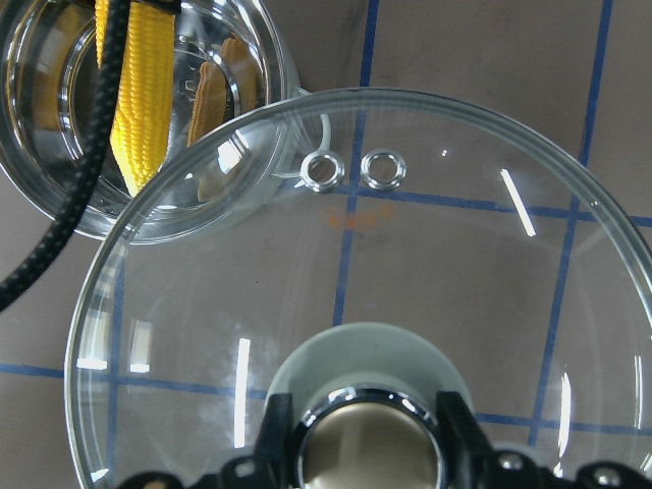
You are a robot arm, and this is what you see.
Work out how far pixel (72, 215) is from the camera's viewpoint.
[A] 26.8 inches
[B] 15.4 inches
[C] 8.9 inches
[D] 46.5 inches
[C] 8.9 inches
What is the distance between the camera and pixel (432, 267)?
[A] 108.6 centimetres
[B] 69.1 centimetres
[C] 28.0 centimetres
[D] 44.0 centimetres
[D] 44.0 centimetres
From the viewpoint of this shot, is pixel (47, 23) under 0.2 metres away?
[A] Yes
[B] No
[B] No
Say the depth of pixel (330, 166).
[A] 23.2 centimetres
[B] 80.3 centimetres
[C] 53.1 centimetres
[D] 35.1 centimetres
[A] 23.2 centimetres
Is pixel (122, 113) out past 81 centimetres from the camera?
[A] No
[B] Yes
[A] No
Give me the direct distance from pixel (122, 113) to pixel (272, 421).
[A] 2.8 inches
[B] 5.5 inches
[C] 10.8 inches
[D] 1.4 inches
[C] 10.8 inches
